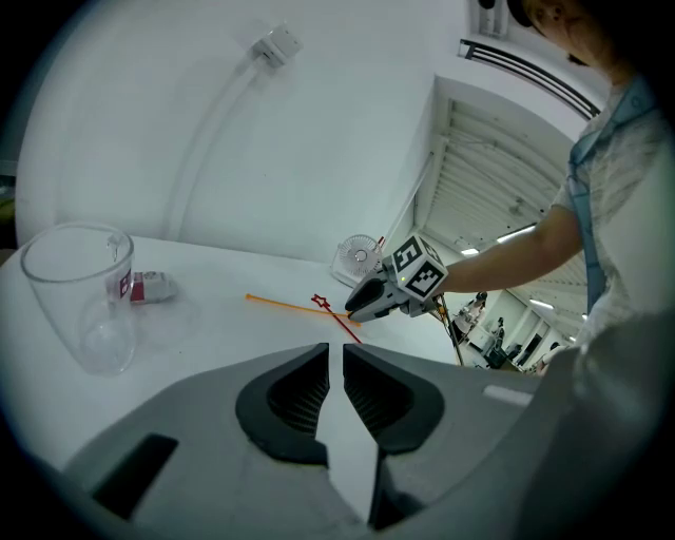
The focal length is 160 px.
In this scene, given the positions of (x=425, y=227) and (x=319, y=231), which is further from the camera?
(x=425, y=227)

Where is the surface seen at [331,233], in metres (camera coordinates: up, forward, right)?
(0.184, 0.858, -0.032)

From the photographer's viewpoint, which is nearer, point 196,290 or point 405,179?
point 196,290

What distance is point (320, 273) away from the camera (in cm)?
53.2

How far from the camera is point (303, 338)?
0.224 m

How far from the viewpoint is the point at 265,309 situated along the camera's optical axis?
238mm

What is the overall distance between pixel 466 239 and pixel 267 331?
5.234 metres

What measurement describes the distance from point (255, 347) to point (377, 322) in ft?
0.994

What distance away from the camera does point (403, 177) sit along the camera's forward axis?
1328 millimetres

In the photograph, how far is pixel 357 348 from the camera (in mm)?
102

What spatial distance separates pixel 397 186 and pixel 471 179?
1.791m

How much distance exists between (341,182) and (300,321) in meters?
0.636

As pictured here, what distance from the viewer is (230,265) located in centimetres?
29.6

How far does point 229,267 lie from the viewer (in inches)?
11.26

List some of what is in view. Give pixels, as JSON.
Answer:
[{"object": "clear cup", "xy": [79, 295]}]

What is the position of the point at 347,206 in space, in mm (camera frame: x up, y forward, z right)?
(332, 835, 54)

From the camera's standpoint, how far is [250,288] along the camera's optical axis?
0.873 feet

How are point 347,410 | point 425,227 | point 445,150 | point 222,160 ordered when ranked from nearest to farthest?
point 347,410 < point 222,160 < point 445,150 < point 425,227
